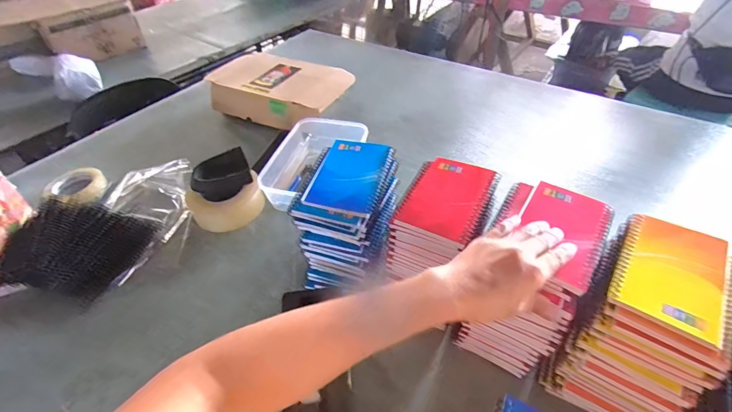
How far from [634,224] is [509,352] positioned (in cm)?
20.2

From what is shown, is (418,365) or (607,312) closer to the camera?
(607,312)

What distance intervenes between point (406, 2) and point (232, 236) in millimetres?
2085

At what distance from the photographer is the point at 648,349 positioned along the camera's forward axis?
317mm

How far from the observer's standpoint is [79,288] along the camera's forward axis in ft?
2.099

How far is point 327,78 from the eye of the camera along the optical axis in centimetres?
94.2

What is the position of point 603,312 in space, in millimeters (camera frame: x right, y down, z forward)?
(216, 97, 332)

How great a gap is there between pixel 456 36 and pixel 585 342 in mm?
1883

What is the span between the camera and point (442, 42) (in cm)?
165.6

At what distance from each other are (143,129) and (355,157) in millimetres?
809

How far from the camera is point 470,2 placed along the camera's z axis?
6.022 ft

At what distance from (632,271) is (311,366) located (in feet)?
0.992

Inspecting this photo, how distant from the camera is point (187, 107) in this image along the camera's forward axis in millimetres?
1083

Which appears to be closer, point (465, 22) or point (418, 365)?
point (418, 365)

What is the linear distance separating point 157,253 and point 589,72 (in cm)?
222.0

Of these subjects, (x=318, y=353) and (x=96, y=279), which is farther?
(x=96, y=279)

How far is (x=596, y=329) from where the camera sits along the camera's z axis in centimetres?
33.5

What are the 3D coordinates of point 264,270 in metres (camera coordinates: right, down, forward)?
(-0.167, 0.105, 0.599)

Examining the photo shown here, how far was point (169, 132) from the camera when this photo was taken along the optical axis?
105.9 centimetres

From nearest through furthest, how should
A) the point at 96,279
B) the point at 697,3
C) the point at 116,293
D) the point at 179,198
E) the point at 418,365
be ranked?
1. the point at 418,365
2. the point at 116,293
3. the point at 96,279
4. the point at 179,198
5. the point at 697,3

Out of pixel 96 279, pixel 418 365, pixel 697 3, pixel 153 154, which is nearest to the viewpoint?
pixel 418 365

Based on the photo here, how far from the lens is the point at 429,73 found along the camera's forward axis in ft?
3.828

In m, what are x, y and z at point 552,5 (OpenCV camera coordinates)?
(0.941, -1.012, 1.835)
